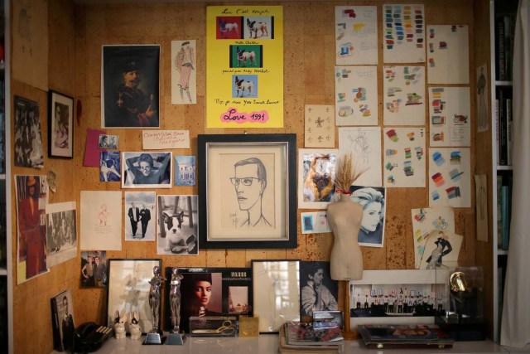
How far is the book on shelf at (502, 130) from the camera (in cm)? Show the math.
Edges: (504, 86), (503, 165)
Real size ≈ 37.2 cm
Size in pixels = √((504 − 503)² + (165 − 86)²) = 79 px
Focal length ≈ 470 px
Depth = focal length × real size / size in pixels = 470 × 37.2 / 79 = 221.3 cm
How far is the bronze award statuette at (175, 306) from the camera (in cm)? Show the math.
Edges: (177, 269), (171, 345)
Real size ≈ 36.6 cm
Size in pixels = √((177 − 171)² + (345 − 269)²) = 76 px
Depth = focal length × real size / size in pixels = 470 × 36.6 / 76 = 226.3 cm
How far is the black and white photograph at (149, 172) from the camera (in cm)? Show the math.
Edges: (121, 169), (171, 169)
Real size ≈ 25.9 cm
Size in pixels = 171 − 121 = 50 px
Depth = focal length × real size / size in pixels = 470 × 25.9 / 50 = 243.5 cm
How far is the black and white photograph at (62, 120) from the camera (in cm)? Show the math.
Edges: (61, 92), (61, 158)
Real size ≈ 31.0 cm
Size in pixels = 158 − 92 = 66 px
Depth = focal length × real size / size in pixels = 470 × 31.0 / 66 = 220.8 cm
